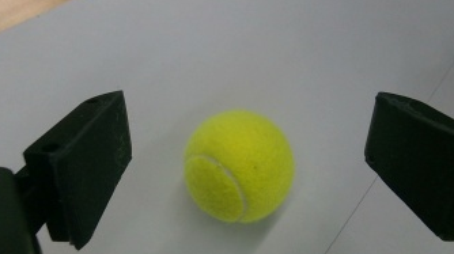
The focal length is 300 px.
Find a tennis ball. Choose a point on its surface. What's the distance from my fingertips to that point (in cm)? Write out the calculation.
Where the fingertips would meet: at (242, 120), depth: about 10.8 cm
Tennis ball: at (238, 166), depth: about 14.9 cm
Ahead = object depth - fingertip depth = 14.9 - 10.8 = 4.1 cm
Right of the fingertips: about 0.0 cm
Down from the fingertips: about 2.1 cm
Straight-line distance = sqrt(ahead^2 + right^2 + down^2) = sqrt(4.1^2 + 0.0^2 + 2.1^2) = 4.6 cm
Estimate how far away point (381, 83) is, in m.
0.277
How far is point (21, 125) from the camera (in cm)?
20.7
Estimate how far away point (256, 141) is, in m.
0.155
